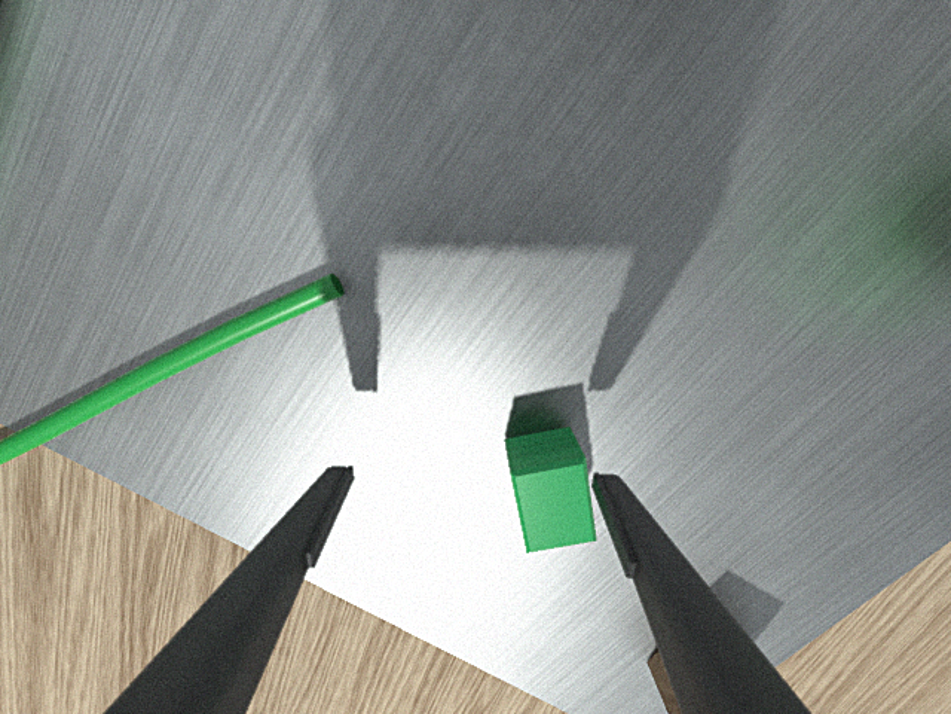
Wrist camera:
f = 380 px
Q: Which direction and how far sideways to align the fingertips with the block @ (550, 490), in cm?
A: It's 2.1 cm to the right.
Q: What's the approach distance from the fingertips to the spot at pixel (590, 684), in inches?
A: The spot at pixel (590, 684): 0.6 in.
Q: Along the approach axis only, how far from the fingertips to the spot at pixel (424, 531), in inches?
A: Still 0.7 in.
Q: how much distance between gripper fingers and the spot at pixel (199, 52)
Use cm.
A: Close to 12.0 cm.
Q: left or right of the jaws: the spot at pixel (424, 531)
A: For the spot at pixel (424, 531), it's left.
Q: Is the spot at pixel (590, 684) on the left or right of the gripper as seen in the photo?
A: Right, I think.
